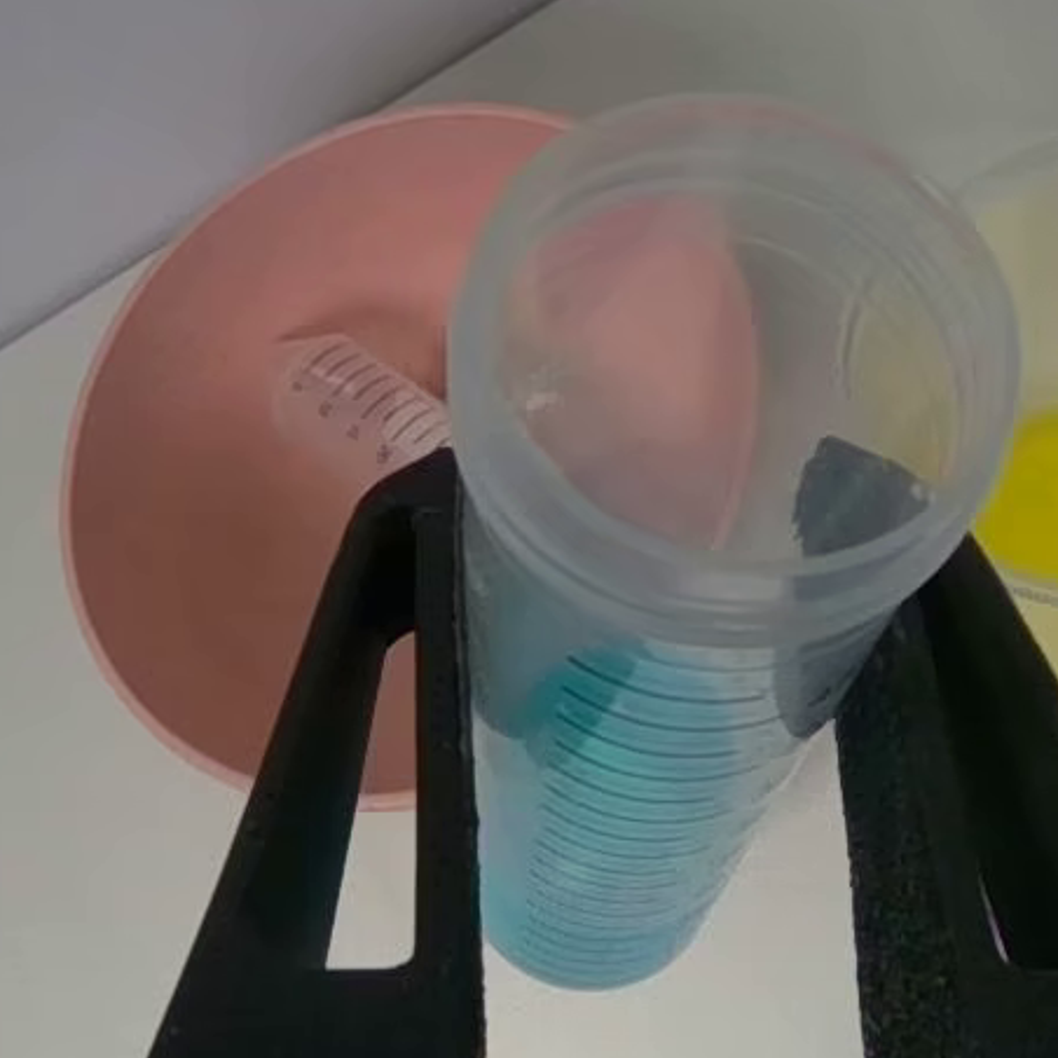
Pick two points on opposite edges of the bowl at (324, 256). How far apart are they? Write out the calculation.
Real size ≈ 13.4 cm
Edge pixels: (115, 687), (395, 113)
Size in pixels = √((395 - 115)² + (687 - 113)²) = 639 px
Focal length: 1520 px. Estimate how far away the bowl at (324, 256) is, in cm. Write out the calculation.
Distance from the camera = focal length × real size / size in pixels = 1520 × 13.4 / 639 = 31.9 cm
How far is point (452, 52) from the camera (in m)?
0.41
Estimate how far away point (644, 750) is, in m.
0.11
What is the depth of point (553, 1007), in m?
0.34
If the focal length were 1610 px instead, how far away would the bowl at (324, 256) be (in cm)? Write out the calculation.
Distance from the camera = focal length × real size / size in pixels = 1610 × 13.4 / 639 = 33.8 cm
